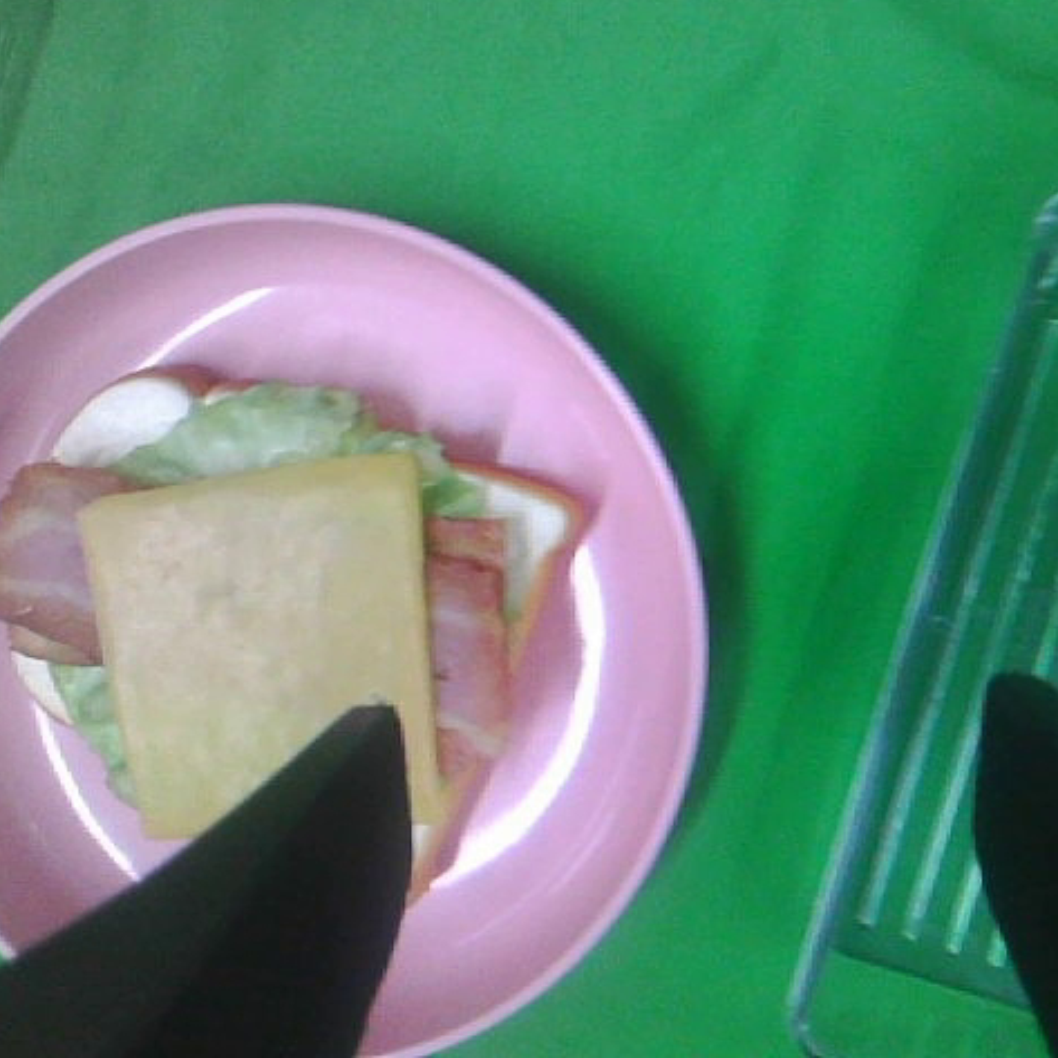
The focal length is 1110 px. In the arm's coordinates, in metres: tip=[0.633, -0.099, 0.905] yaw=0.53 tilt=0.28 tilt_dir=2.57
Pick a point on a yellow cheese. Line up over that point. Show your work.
Yellow cheese: at (258, 593)
Where the gripper would land: (744, 528)
Offset right in the image ~ -0.118 m
Offset up in the image ~ -0.015 m
Image right, in the arm's axes = (cos(yaw), sin(yaw)) = (cos(0.53), sin(0.53)) = (0.863, 0.506)
Image up, in the arm's axes = (-sin(yaw), cos(yaw)) = (-0.506, 0.863)
Move = offset right * image right + offset up * image up = -0.118 * (0.863, 0.506) + (-0.015) * (-0.506, 0.863) = (-0.094, -0.073) m
New position = tip + move = (0.633, -0.099) + (-0.094, -0.073) = (0.539, -0.172) m
Length of the move = sqrt((-0.094)**2 + (-0.073)**2) = 0.119 m
Lined up to begin with (within 0.02 m)? 0.119 >= 0.02, so no
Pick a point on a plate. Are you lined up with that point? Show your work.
Plate: at (262, 291)
Where the gripper would land: (744, 528)
Offset right in the image ~ -0.126 m
Offset up in the image ~ 0.059 m
Image right, in the arm's axes = (cos(yaw), sin(yaw)) = (cos(0.53), sin(0.53)) = (0.863, 0.506)
Image up, in the arm's axes = (-sin(yaw), cos(yaw)) = (-0.506, 0.863)
Move = offset right * image right + offset up * image up = -0.126 * (0.863, 0.506) + 0.059 * (-0.506, 0.863) = (-0.139, -0.013) m
New position = tip + move = (0.633, -0.099) + (-0.139, -0.013) = (0.494, -0.112) m
Length of the move = sqrt((-0.139)**2 + (-0.013)**2) = 0.140 m
Lined up (within 0.02 m)? 0.140 >= 0.02, so no
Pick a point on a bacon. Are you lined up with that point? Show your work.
Bacon: at (34, 567)
Where the gripper would land: (744, 528)
Offset right in the image ~ -0.174 m
Offset up in the image ~ -0.010 m
Image right, in the arm's axes = (cos(yaw), sin(yaw)) = (cos(0.53), sin(0.53)) = (0.863, 0.506)
Image up, in the arm's axes = (-sin(yaw), cos(yaw)) = (-0.506, 0.863)
Move = offset right * image right + offset up * image up = -0.174 * (0.863, 0.506) + (-0.010) * (-0.506, 0.863) = (-0.145, -0.097) m
New position = tip + move = (0.633, -0.099) + (-0.145, -0.097) = (0.488, -0.196) m
Length of the move = sqrt((-0.145)**2 + (-0.097)**2) = 0.174 m
Lined up (within 0.02 m)? 0.174 >= 0.02, so no
